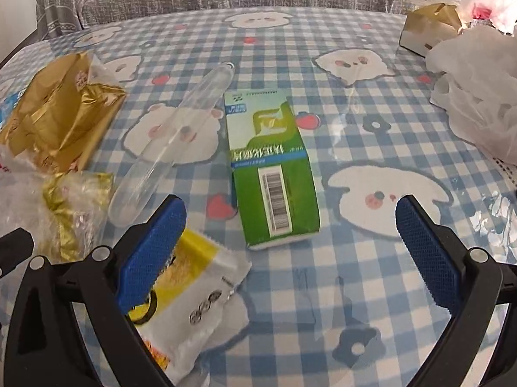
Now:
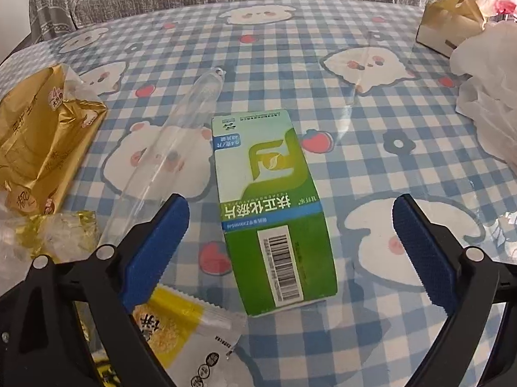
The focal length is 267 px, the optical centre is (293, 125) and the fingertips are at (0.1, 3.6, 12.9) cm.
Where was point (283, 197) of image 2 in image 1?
[278, 146]
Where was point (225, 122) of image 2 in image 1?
[235, 95]
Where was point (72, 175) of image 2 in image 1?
[94, 145]
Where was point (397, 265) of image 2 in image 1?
[373, 218]
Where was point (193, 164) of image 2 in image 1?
[204, 136]
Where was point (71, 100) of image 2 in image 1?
[94, 83]
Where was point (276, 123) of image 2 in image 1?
[274, 98]
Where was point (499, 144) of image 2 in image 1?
[468, 128]
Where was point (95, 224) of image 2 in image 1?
[115, 182]
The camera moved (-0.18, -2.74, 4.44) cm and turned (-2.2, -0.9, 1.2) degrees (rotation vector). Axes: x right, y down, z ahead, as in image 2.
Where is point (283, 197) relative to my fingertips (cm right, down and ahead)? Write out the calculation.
In image 1: (278, 146)
Lens distortion: small
Corrected for the turn = (278, 146) rotated by (2.2, 0.9, -1.2) degrees = (283, 136)
Shift in y = 136 - 197 = -61 px
Pixels from centre = 136 - 125 = 11 px
Depth = (focal length * move down - pixels from centre * move ahead) / shift = (267 * (-2.74) - 11 * 4.44) / (-61) = (-731.58 - 48.84) / (-61) = -780.42 / (-61) = 12.8 cm
Right of the camera = (x - centre x) * depth / focal length = (283 - 293) * 12.8 / 267 = -0.5 cm
Down from the camera = (y - centre y) * depth / focal length = (197 - 125) * 12.8 / 267 = 3.5 cm
From the fingertips = (right, down, depth) - fingertips = (-0.5, 3.5, 12.8) - (0.1, 3.6, 12.9) = (-0.6, -0.1, -0.1) cm
If I closed now, would that point be between the fingertips? yes
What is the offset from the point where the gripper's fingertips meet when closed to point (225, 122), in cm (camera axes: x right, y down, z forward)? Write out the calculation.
In image 1: (235, 95)
Lens distortion: small
Corrected for the turn = (235, 95) rotated by (2.2, 0.9, -1.2) degrees = (238, 86)
Shift in y = 86 - 122 = -36 px
Pixels from centre = 86 - 125 = -39 px
Depth = (focal length * move down - pixels from centre * move ahead) / shift = (267 * (-2.74) - (-39) * 4.44) / (-36) = (-731.58 - (-173.16)) / (-36) = -558.42 / (-36) = 15.5 cm
Right of the camera = (x - centre x) * depth / focal length = (225 - 293) * 15.5 / 267 = -3.9 cm
Down from the camera = (y - centre y) * depth / focal length = (122 - 125) * 15.5 / 267 = -0.2 cm
From the fingertips = (right, down, depth) - fingertips = (-3.9, -0.2, 15.5) - (0.1, 3.6, 12.9) = (-4.0, -3.8, 2.6) cm
If I closed now, would that point be between the fingertips? no
